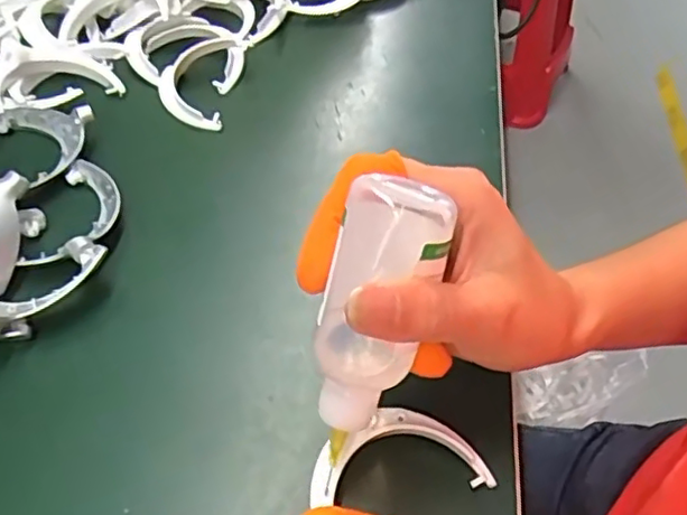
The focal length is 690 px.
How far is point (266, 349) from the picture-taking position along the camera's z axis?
0.301 m

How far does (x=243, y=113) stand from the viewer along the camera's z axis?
0.408 meters

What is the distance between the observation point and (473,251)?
0.233 meters

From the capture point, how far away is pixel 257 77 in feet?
1.409

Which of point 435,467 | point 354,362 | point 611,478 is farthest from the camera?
point 611,478

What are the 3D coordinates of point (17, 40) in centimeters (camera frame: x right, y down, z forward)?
(-19.0, -12.7, 41.5)

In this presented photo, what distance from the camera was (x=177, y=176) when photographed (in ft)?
1.225

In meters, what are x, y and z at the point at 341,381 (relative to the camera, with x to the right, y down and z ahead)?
(-0.001, 0.042, 0.231)

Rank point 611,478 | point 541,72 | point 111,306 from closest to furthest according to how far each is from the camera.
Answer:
1. point 111,306
2. point 611,478
3. point 541,72

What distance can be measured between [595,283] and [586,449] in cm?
23.5

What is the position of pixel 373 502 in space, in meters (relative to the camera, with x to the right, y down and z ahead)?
(0.012, 0.096, 0.268)

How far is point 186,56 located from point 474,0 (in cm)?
21.7

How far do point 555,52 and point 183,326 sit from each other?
1480 mm

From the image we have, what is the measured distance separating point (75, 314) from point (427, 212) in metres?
0.184

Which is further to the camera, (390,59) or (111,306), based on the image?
(390,59)

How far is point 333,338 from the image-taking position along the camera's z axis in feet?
0.762

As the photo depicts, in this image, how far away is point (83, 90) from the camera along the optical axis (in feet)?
1.343

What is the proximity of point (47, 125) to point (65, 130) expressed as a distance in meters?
0.015

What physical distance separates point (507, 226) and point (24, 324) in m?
0.204

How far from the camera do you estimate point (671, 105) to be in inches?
65.33

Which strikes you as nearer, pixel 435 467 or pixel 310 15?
pixel 435 467

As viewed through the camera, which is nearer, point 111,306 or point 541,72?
point 111,306

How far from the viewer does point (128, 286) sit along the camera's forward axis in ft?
1.062
